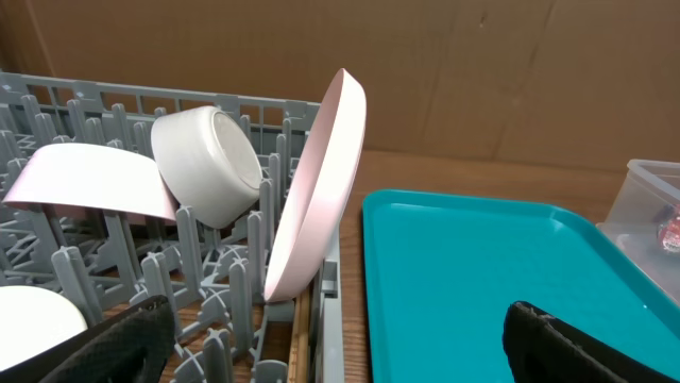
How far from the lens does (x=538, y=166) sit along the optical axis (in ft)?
2.086

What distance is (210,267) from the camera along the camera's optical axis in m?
0.311

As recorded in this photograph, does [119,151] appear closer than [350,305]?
Yes

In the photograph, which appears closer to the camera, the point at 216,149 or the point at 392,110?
the point at 216,149

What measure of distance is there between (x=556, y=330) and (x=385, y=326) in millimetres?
231

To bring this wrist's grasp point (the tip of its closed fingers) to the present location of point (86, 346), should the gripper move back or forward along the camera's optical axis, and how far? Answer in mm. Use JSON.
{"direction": "back", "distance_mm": 31}

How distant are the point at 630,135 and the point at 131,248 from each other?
0.783 metres

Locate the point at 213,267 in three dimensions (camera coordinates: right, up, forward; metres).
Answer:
(-0.116, -0.067, 0.311)

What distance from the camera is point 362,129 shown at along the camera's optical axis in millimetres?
198

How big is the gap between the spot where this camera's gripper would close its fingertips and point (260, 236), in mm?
176

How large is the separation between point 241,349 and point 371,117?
440mm

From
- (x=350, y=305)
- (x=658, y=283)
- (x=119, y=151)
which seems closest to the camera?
(x=119, y=151)

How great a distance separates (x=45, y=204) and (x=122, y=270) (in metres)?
0.071

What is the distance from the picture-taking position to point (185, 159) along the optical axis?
273 millimetres

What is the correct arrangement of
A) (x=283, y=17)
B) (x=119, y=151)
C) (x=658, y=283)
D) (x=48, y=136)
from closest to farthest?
(x=119, y=151) < (x=658, y=283) < (x=48, y=136) < (x=283, y=17)

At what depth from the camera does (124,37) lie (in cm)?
52.1

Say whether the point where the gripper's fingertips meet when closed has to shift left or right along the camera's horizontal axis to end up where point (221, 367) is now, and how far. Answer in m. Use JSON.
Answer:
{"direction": "left", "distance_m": 0.059}

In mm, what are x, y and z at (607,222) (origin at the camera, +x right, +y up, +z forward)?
(346, -39, 444)

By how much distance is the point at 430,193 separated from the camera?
46.8 cm

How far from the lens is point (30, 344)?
0.135 metres

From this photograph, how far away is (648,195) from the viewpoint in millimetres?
375

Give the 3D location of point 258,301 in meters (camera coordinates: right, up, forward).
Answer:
(-0.070, -0.093, 0.294)

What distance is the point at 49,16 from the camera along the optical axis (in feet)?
1.667

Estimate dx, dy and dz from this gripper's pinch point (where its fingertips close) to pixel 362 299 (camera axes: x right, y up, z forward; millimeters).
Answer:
(21, -64, 222)

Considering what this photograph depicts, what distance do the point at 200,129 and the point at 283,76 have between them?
304 millimetres

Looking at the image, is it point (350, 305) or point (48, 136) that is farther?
point (48, 136)

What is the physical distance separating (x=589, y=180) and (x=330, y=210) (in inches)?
24.29
